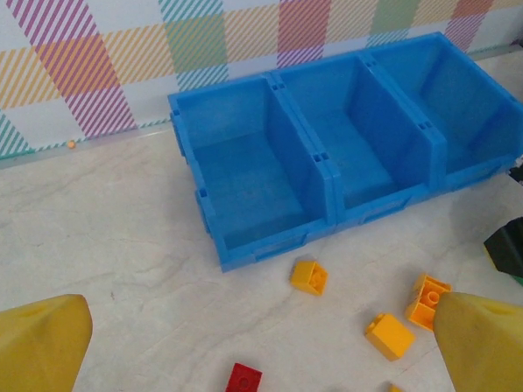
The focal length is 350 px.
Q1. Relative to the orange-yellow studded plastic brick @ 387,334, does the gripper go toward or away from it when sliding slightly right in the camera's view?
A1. toward

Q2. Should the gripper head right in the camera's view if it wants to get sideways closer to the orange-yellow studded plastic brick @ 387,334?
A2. yes

